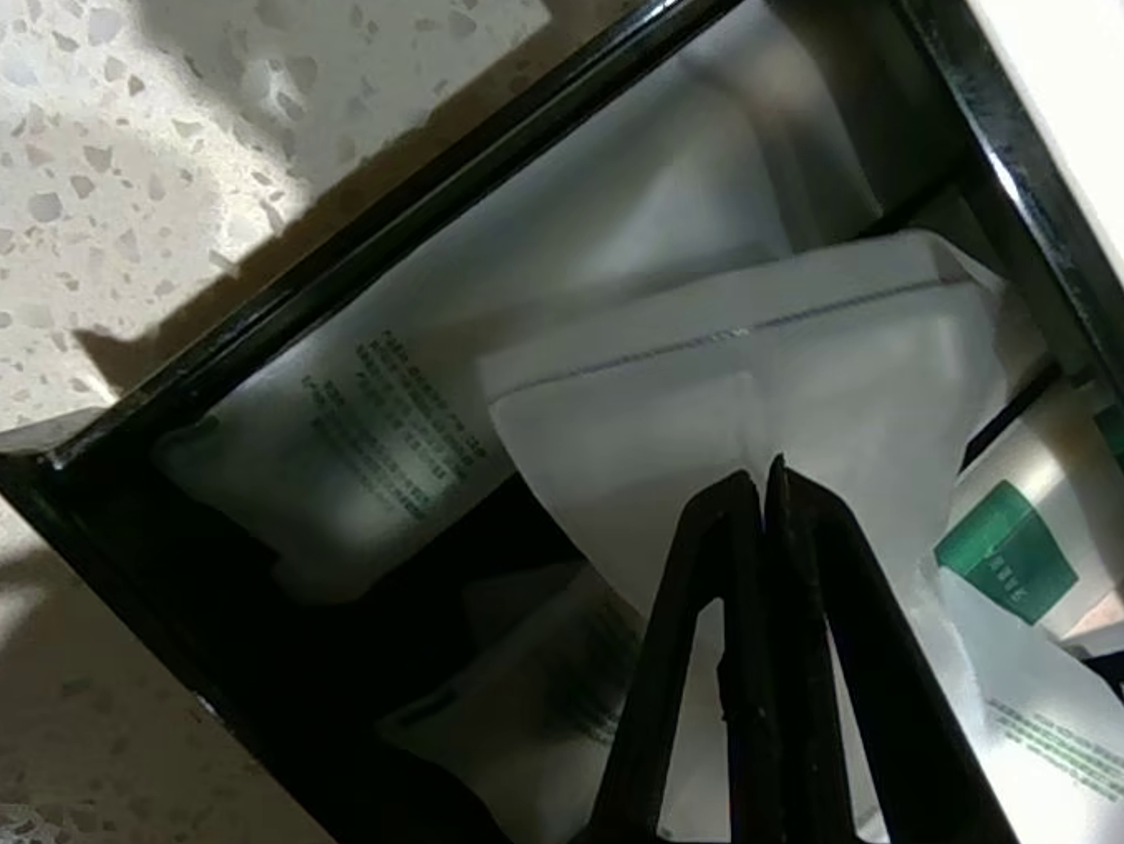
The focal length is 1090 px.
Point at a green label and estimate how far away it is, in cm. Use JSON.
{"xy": [1000, 552], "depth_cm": 17.1}
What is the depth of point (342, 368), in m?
0.152
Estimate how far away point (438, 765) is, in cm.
16.6
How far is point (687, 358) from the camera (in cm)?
13.0
